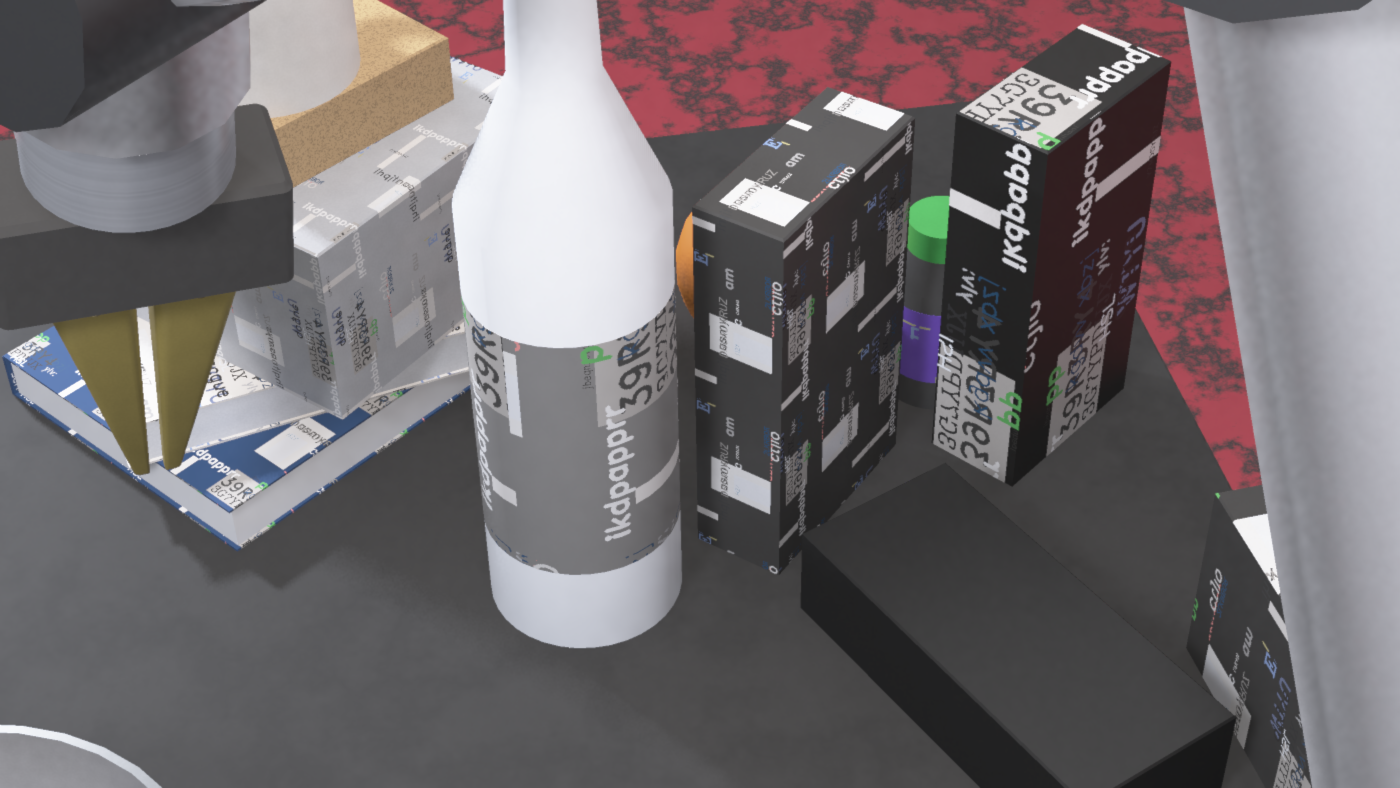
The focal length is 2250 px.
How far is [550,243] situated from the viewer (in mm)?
744

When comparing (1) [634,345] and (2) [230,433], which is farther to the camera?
(2) [230,433]

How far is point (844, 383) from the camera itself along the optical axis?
0.880 metres

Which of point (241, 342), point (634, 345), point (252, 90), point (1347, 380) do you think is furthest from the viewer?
point (241, 342)

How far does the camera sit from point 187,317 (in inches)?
29.67

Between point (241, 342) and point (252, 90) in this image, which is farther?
point (241, 342)

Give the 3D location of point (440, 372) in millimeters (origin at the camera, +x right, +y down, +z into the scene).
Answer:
(-110, -9, 955)

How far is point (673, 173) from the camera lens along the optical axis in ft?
3.631

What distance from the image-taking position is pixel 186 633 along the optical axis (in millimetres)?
876

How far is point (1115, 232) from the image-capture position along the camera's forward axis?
900 millimetres

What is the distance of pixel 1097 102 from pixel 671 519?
0.225 m

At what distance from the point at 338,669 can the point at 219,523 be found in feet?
0.306

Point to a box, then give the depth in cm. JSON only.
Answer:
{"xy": [1045, 249], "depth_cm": 85.7}

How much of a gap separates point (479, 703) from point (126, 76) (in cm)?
32.2

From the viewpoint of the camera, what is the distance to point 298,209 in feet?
2.858

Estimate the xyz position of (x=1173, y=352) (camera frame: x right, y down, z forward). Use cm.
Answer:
(43.9, -3.9, 208.7)

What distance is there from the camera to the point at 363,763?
0.825m

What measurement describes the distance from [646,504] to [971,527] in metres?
0.126
